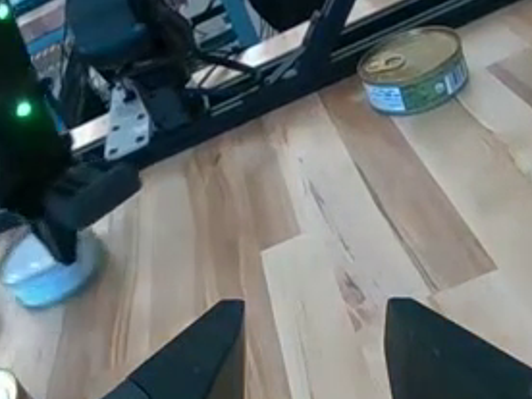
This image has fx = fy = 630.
What gripper opening do I need for the tin @ column 413, row 70 in mm?

80 mm, roughly.

The tin @ column 413, row 70 is how far from the camera in mm?

The tin @ column 413, row 70 sits about 497 mm away.

